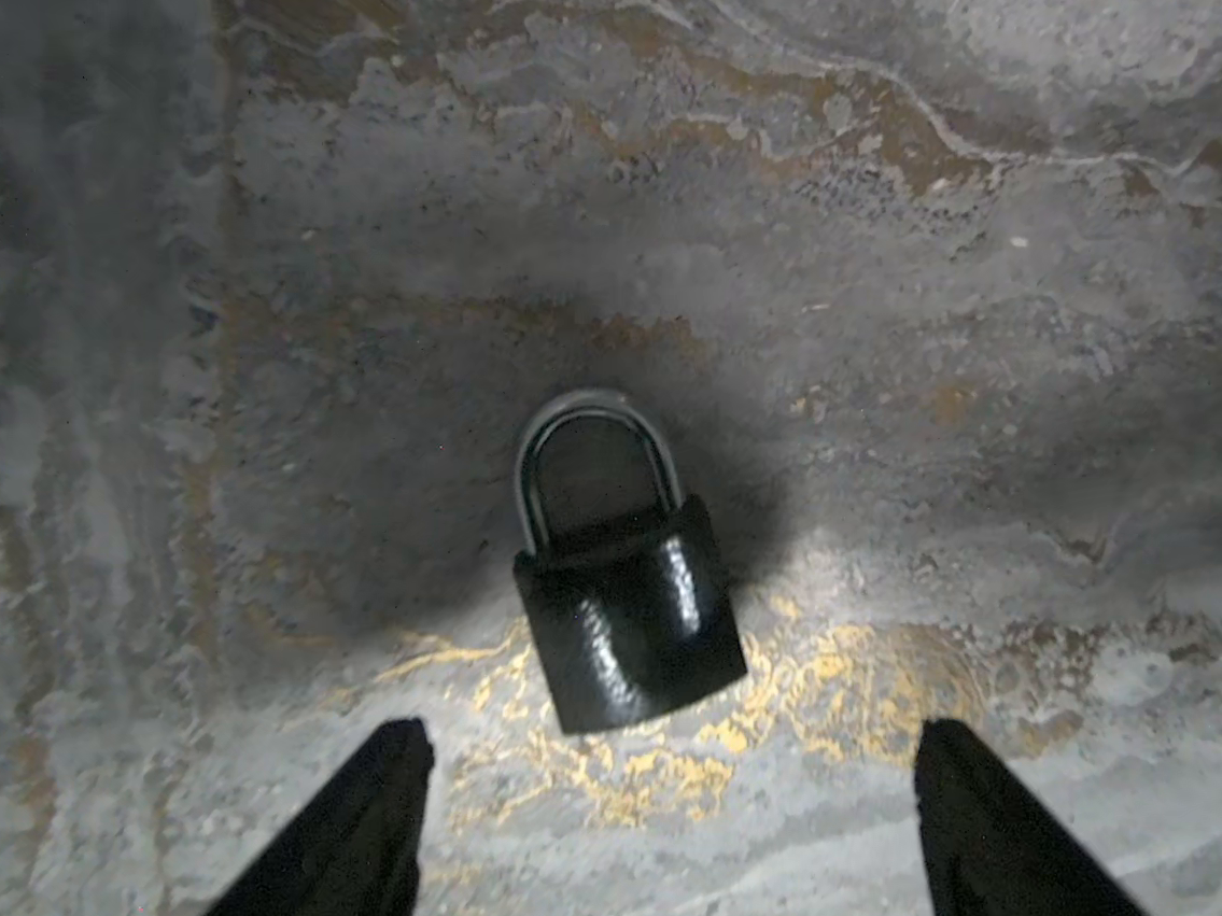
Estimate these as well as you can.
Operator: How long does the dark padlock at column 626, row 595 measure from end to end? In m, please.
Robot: I'd say 0.051 metres.
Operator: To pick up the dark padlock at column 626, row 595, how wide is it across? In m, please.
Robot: Approximately 0.031 metres.
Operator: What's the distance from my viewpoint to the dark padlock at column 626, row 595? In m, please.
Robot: Somewhere near 0.114 metres.
